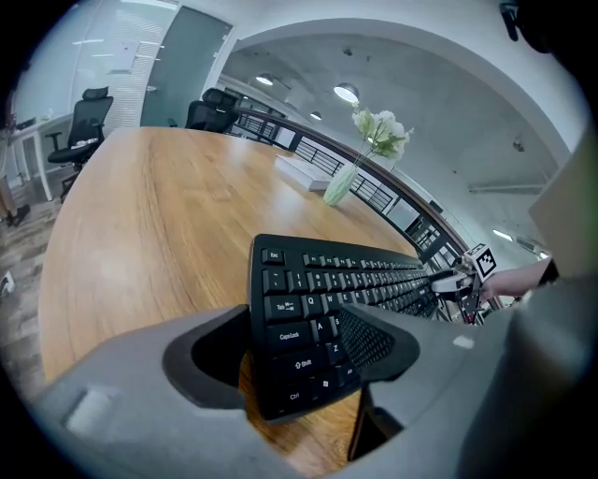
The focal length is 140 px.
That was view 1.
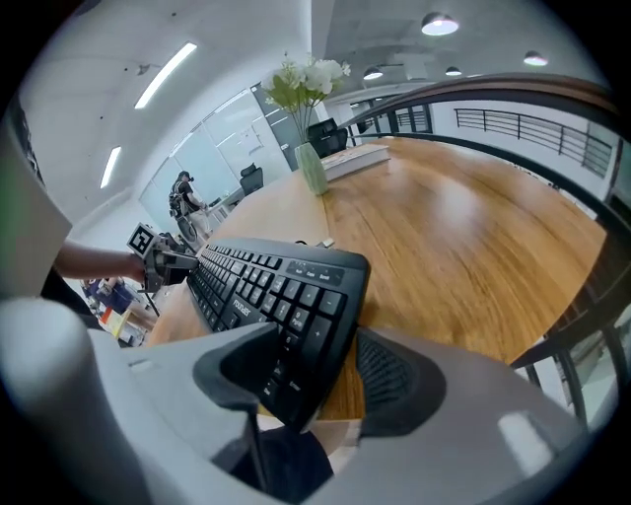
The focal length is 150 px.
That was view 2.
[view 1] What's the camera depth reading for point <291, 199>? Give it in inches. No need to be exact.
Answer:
12
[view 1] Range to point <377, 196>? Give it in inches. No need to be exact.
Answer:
224
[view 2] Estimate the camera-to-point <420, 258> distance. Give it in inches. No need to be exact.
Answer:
5
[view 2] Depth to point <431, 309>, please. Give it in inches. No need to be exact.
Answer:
4
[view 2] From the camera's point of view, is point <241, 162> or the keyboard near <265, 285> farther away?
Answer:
point <241, 162>
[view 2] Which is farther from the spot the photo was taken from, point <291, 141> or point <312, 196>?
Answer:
point <291, 141>
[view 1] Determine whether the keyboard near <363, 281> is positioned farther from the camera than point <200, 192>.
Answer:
nope
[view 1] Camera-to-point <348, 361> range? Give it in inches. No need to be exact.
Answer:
4
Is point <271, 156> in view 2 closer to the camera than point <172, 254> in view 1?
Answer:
nope
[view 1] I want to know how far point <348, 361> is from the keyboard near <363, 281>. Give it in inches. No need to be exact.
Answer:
3
